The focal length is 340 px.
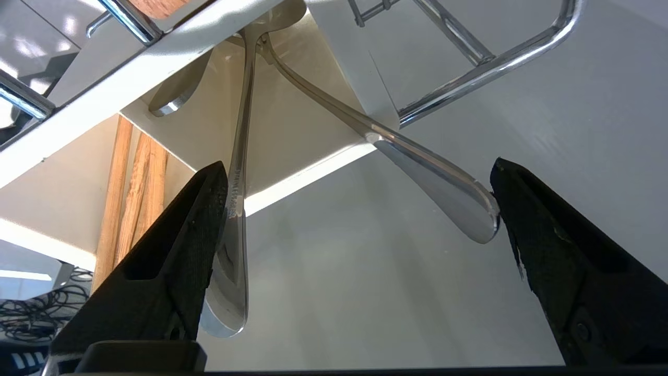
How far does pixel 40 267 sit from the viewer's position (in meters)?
0.625

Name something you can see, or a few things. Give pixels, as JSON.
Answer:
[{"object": "chopsticks", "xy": [133, 193]}]

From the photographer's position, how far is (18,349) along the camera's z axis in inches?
43.55

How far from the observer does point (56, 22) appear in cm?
55.3

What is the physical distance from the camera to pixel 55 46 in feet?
1.914

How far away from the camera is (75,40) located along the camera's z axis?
1.907ft

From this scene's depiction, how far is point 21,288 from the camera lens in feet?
2.110

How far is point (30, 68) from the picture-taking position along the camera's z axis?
602mm
